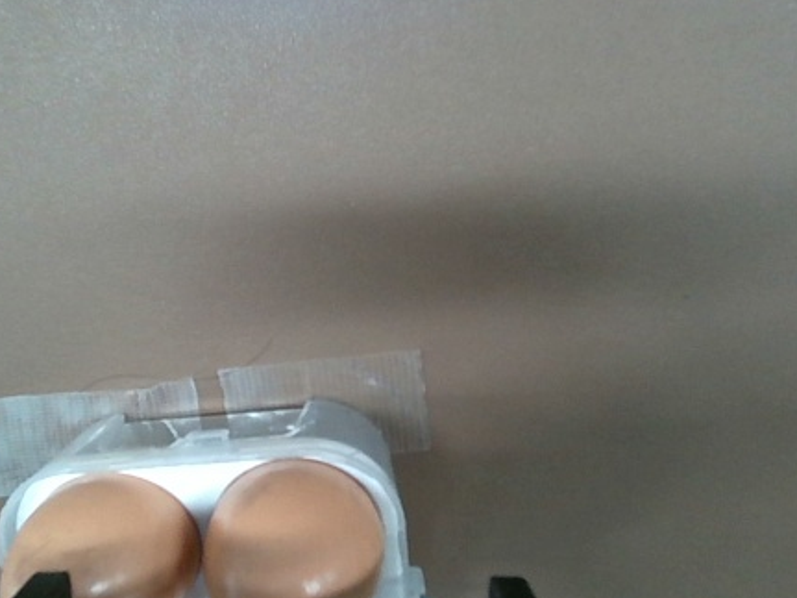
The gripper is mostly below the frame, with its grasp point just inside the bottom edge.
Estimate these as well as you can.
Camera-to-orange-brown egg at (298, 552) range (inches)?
6.1
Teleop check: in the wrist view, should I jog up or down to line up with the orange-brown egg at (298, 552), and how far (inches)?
0.5 up
